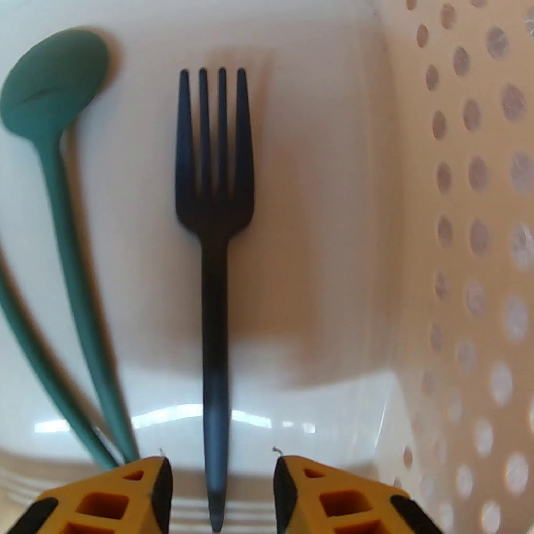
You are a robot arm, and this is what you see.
### If a divider were set up midway between the fork seen at (216, 212) and the spoon seen at (54, 82), which compartment would the fork seen at (216, 212) end up in, from the camera's view: right or left?
right

### If the gripper swept sideways toward the spoon seen at (54, 82), which of its sides, right or left, would the gripper reach last, as seen from the camera?
left

### For someone facing the lens head-on, which arm, right or left, could reach the white perforated basket seen at (388, 288) without crossing their body?
left

